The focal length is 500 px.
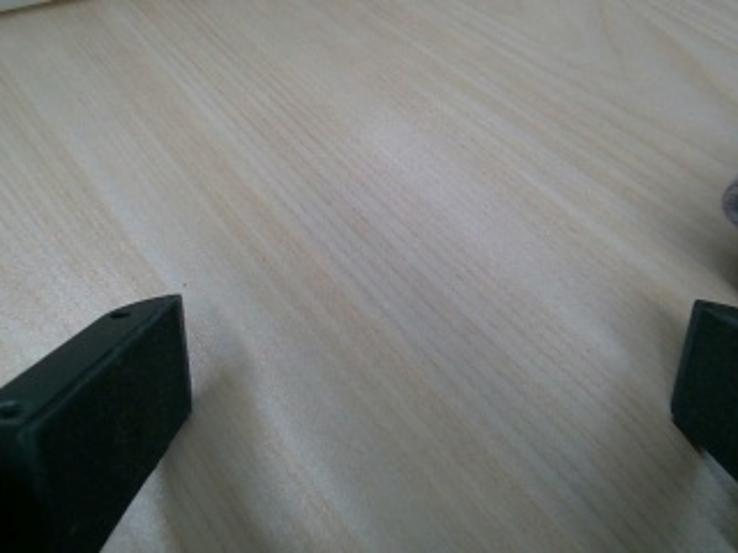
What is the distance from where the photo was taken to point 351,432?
95 millimetres

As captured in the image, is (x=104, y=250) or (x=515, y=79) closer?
(x=104, y=250)

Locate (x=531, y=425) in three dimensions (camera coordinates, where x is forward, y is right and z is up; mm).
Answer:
(95, 31, -28)

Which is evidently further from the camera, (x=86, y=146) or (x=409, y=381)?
(x=86, y=146)

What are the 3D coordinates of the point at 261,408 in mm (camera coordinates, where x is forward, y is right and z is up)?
(98, -21, -26)

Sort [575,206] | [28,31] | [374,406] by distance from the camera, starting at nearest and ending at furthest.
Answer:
[374,406]
[575,206]
[28,31]

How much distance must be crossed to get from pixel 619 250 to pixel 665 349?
0.024m

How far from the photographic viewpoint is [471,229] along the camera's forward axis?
115 millimetres

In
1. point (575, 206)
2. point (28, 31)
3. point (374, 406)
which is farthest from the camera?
point (28, 31)

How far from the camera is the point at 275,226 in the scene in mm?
116

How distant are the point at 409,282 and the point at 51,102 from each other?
4.27 inches

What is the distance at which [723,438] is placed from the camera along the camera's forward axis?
73mm

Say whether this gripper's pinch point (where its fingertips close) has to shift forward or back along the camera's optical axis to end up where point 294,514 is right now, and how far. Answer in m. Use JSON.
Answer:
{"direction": "back", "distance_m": 0.023}

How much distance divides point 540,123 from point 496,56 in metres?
0.027

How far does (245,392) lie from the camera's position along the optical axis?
9.9 cm

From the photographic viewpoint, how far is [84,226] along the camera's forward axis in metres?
0.117

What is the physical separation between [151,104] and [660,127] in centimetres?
13.4

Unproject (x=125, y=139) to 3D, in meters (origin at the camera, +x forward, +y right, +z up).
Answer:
(0.129, -0.062, 0.035)

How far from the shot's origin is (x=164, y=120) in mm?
132

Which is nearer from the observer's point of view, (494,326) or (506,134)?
(494,326)

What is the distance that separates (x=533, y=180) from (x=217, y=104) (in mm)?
84

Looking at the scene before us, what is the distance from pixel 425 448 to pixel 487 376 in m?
0.019

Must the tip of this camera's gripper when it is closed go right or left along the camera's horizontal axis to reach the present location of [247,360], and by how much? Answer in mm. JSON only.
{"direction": "left", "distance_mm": 36}

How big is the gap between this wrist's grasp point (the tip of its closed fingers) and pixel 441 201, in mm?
26

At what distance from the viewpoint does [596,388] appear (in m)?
0.098

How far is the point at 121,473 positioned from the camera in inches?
2.53

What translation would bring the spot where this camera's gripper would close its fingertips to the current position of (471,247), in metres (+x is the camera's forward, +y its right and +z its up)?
(0.001, 0.012, 0.013)
